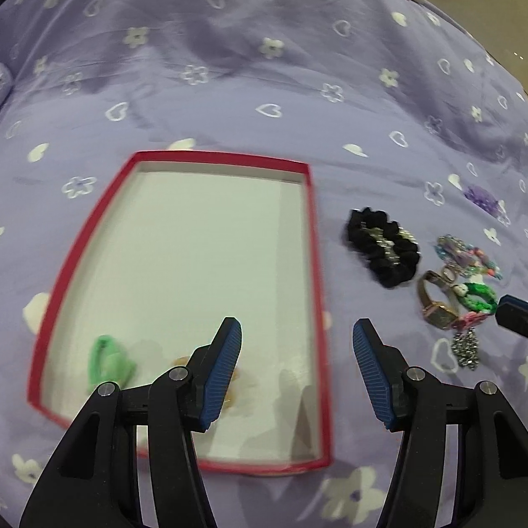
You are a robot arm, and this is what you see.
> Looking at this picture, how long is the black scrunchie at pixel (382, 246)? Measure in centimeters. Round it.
9 centimeters
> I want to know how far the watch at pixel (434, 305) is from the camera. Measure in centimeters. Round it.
22 centimeters
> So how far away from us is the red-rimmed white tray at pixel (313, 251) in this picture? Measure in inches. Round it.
8 inches
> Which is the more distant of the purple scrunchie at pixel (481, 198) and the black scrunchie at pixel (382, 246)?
the purple scrunchie
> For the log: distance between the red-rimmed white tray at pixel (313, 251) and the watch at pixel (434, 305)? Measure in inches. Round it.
5 inches
